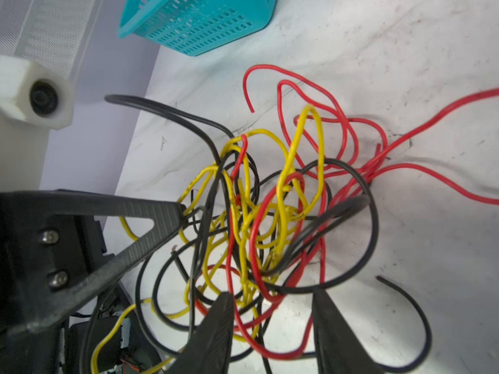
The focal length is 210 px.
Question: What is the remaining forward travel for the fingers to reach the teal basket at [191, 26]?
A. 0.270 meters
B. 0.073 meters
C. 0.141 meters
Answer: A. 0.270 meters

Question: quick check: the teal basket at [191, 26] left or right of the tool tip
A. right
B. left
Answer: B. left

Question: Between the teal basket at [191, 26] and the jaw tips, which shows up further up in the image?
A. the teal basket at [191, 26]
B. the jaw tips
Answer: A. the teal basket at [191, 26]

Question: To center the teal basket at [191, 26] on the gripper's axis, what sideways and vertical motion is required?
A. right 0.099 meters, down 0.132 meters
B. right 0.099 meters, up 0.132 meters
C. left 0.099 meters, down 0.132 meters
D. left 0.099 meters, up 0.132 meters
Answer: D. left 0.099 meters, up 0.132 meters

